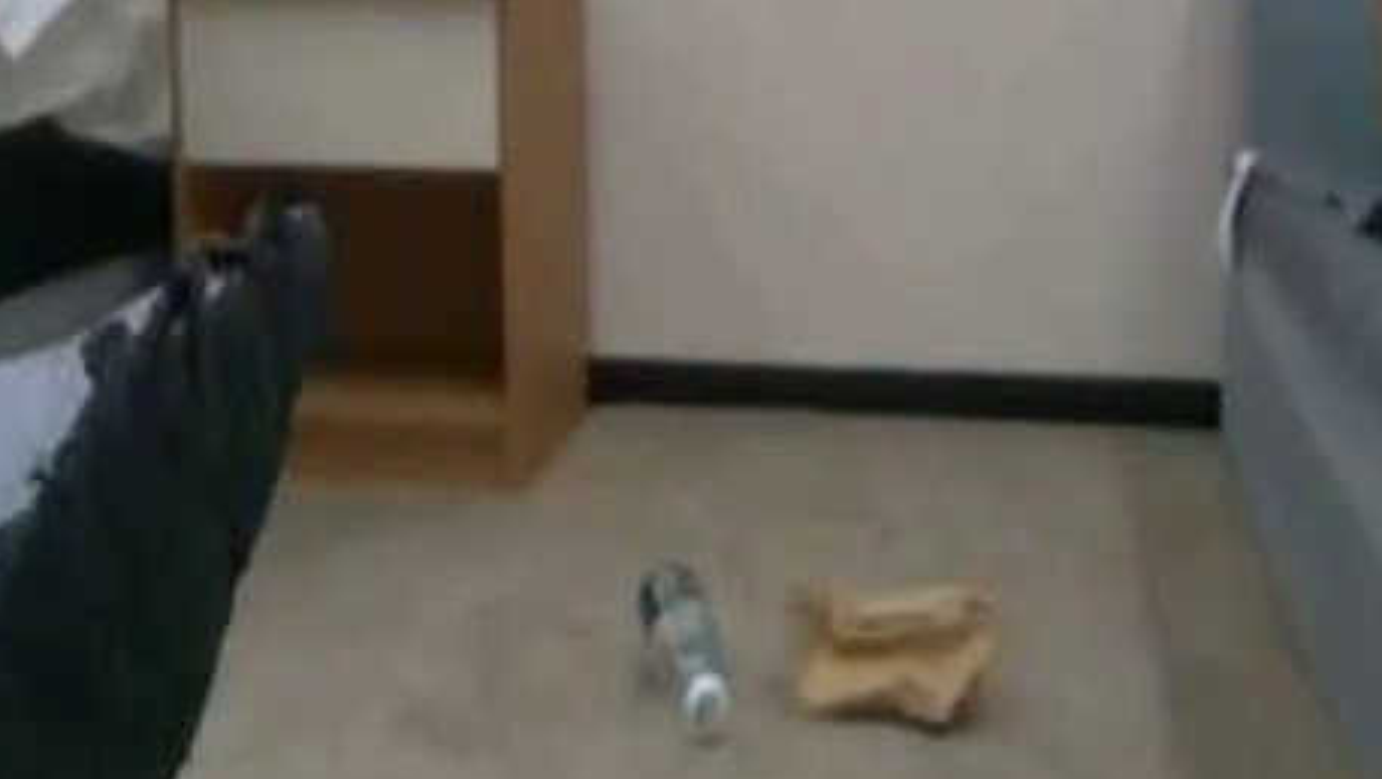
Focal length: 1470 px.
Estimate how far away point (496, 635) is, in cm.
131.0
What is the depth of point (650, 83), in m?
1.92
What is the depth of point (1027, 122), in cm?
185.7
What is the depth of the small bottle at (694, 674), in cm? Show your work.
True size ≈ 13.6 cm
Endpoints: (659, 568), (714, 734)
Apparent size = sqrt((714 - 659)^2 + (734 - 568)^2) = 175 px
Depth = focal length * true size / apparent size = 1470 * 13.6 / 175 = 114.2 cm
